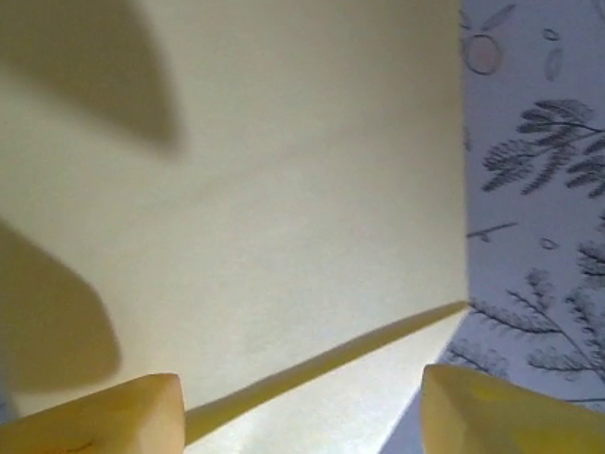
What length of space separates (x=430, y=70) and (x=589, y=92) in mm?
43

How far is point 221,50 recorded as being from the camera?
11.5cm

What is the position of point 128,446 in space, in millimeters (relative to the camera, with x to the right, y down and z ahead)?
(-21, 26, 69)

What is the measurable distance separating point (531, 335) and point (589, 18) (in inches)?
3.10

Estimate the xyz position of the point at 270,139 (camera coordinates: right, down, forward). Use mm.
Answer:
(-7, -19, 120)

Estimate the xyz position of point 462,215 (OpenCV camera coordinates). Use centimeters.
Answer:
(3.7, -0.3, 13.4)

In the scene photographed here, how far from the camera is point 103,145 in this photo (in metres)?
0.113

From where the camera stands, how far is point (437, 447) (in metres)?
0.086

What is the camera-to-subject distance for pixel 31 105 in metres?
0.109

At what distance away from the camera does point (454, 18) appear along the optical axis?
127mm

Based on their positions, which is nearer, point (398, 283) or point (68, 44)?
point (68, 44)

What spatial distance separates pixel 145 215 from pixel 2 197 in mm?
28

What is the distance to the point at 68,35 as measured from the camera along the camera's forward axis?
0.353 feet

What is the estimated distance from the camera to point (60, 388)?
0.119 meters

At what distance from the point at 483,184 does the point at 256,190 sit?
0.178 feet

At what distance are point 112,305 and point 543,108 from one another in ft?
0.356

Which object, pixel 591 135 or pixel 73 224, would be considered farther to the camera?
pixel 591 135

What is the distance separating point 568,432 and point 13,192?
0.341 ft

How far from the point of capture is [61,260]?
0.377ft

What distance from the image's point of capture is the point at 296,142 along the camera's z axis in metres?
0.122

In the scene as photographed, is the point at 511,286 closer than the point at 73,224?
No
